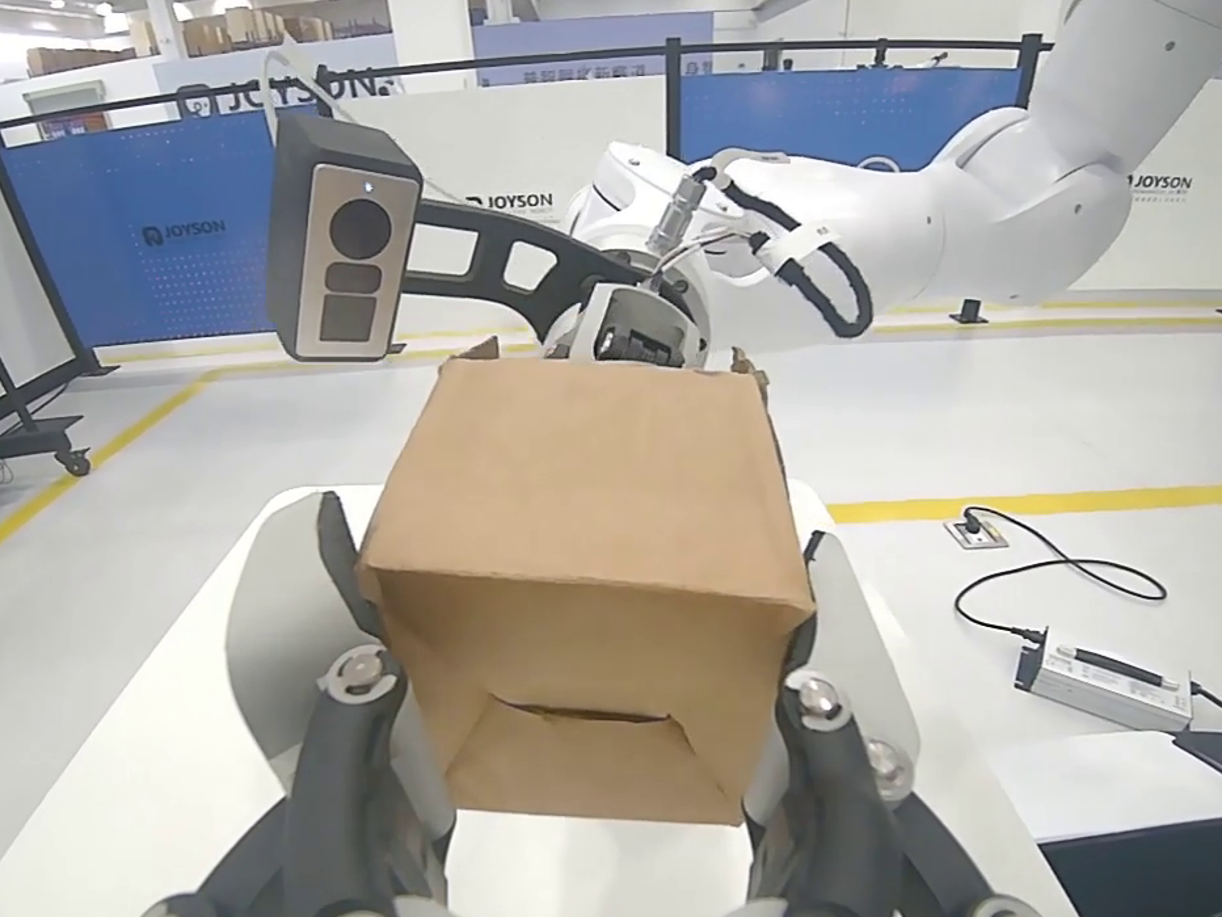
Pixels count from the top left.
Input: Compute the real length of the brown cardboard carton seen at (584,573). Reply in plain English.
Output: Roughly 0.104 metres.
Input: depth of the brown cardboard carton seen at (584,573)
Reply in plain English.
Output: Roughly 0.101 metres.
Input: Is the breadth of the brown cardboard carton seen at (584,573) smaller than 0.05 metres?
Output: No.
